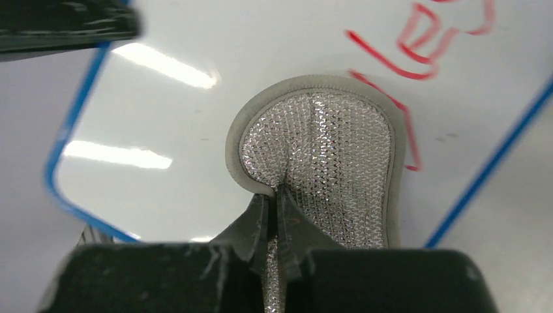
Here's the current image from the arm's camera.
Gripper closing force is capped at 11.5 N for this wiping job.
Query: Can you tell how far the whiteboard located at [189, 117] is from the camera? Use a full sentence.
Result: The camera sees the whiteboard located at [189, 117] at a depth of 16.8 cm.
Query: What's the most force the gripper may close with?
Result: The gripper may close with at most 11.5 N.
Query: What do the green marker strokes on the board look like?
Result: The marker strokes are red, not green.
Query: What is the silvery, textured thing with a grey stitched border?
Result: It looks like a scrubbing pad or cleaning cloth.
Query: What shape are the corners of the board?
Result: Rounded
